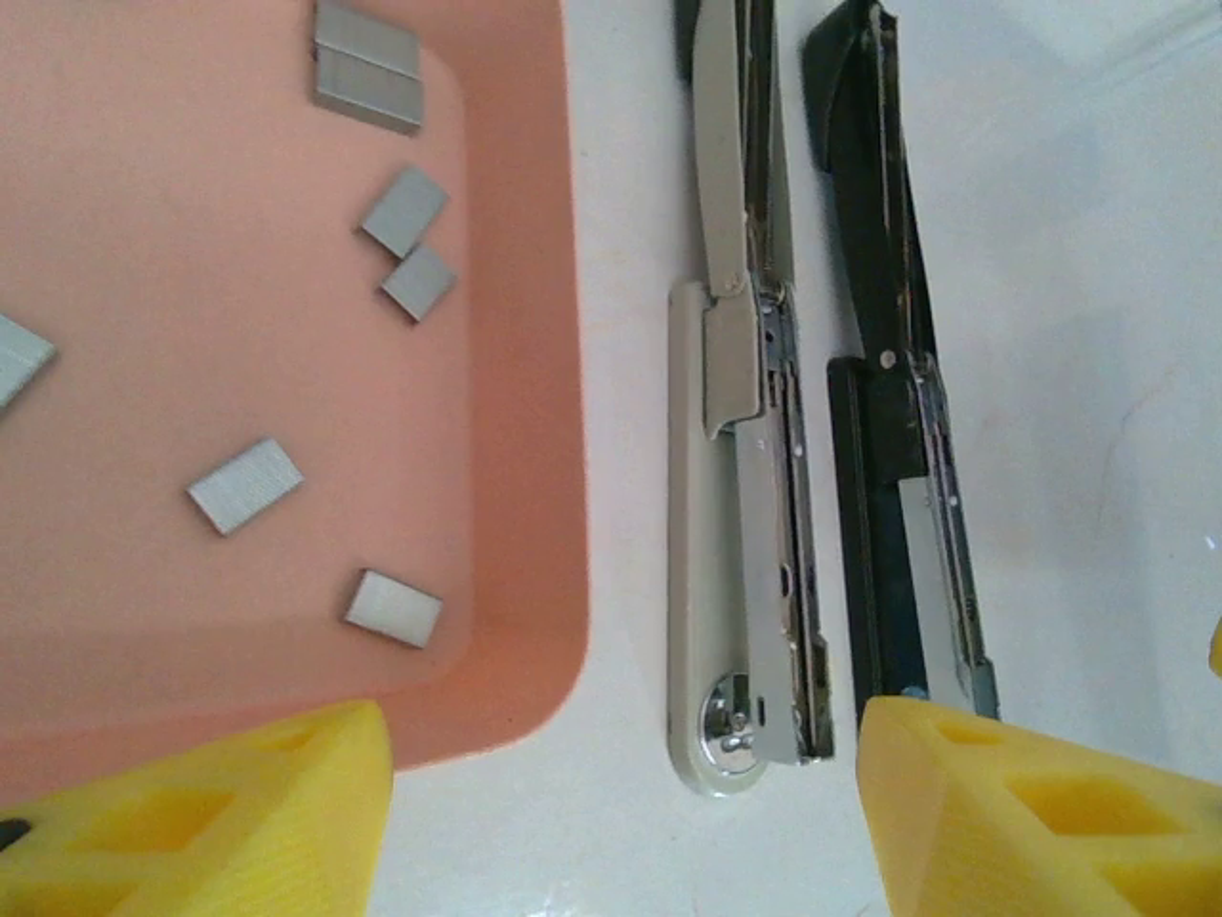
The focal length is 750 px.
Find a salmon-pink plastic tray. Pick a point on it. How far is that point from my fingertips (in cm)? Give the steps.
Where the fingertips would meet: at (624, 736), depth ≈ 9.4 cm
Salmon-pink plastic tray: at (184, 201), depth ≈ 16.1 cm
Ahead = object depth - fingertip depth = 16.1 - 9.4 = 6.7 cm
Right of the fingertips ≈ -9.4 cm
Down from the fingertips ≈ -9.0 cm
Straight-line distance = √(ahead² + right² + down²) = √(6.7² + (-9.4)² + (-9.0)²) = 14.6 cm
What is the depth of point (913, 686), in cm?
25.1
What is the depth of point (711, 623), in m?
0.217
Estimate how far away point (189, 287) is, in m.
0.159
